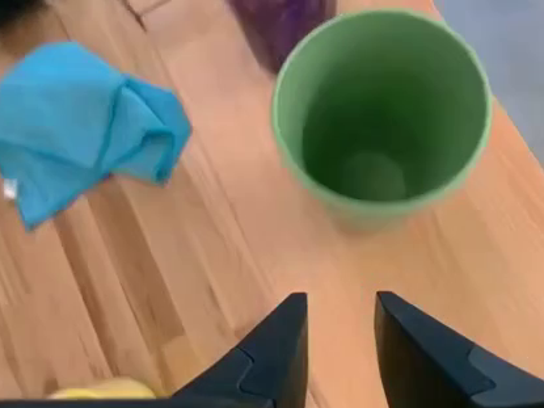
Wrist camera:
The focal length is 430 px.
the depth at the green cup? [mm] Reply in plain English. Roughly 301mm from the viewpoint.
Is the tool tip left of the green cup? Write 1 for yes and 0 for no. 1
